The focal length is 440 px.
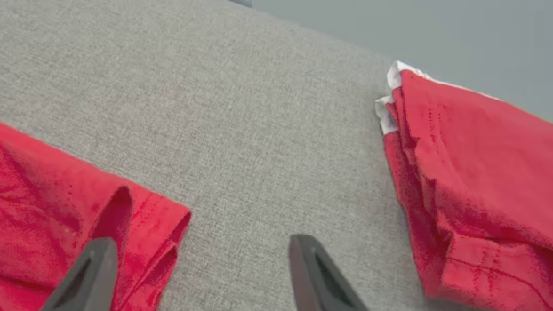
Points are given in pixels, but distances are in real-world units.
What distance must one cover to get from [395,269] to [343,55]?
0.193m

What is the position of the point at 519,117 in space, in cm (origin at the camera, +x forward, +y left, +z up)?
(27.7, -13.2, 1.9)

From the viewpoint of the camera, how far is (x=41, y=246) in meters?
0.122

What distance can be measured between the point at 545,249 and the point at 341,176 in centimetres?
9.1

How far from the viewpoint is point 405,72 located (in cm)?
29.5

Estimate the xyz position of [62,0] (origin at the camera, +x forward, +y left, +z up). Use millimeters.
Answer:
(276, 137, 101)

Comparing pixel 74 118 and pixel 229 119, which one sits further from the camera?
pixel 229 119

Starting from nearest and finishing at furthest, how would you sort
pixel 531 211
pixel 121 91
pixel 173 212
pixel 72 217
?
pixel 72 217, pixel 173 212, pixel 531 211, pixel 121 91

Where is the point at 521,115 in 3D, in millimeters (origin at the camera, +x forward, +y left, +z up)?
(283, -136, 21)

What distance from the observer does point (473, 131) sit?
0.256m

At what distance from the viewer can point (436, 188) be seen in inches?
8.17

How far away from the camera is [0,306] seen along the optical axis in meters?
0.124

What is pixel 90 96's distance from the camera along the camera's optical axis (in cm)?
21.8

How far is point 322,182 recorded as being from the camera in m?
0.233

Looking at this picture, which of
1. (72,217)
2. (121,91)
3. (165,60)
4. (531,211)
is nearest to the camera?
(72,217)

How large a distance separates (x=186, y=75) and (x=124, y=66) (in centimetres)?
3.6

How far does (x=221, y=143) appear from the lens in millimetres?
227

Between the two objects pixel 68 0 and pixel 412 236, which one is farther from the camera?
pixel 68 0

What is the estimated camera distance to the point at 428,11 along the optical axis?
0.665 metres

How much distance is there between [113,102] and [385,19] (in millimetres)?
539

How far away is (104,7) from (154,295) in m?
0.214

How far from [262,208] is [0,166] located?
0.118m

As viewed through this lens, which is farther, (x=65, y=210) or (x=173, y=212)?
(x=173, y=212)
